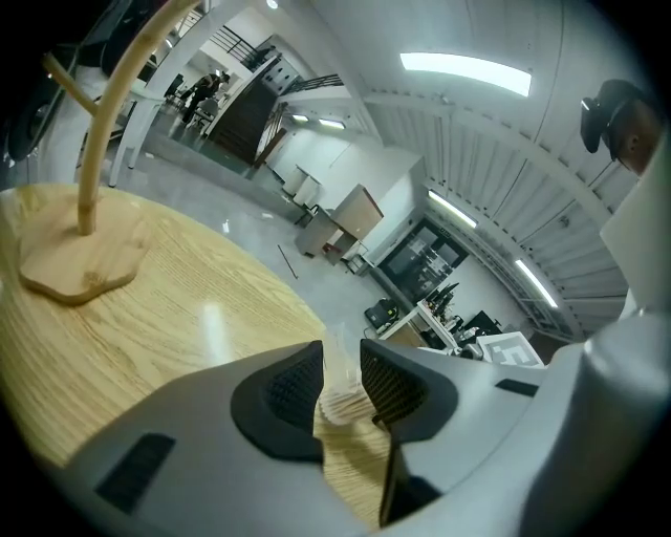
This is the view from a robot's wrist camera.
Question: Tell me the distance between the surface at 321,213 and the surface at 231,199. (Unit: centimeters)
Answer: ~138.4 cm

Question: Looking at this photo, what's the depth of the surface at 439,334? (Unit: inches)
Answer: ~51.0 in

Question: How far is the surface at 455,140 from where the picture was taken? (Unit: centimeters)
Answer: ~165.6 cm

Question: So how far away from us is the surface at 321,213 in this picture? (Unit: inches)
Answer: ~90.8 in

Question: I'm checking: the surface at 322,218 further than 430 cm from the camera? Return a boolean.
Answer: False

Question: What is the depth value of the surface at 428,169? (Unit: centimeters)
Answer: ~288.5 cm

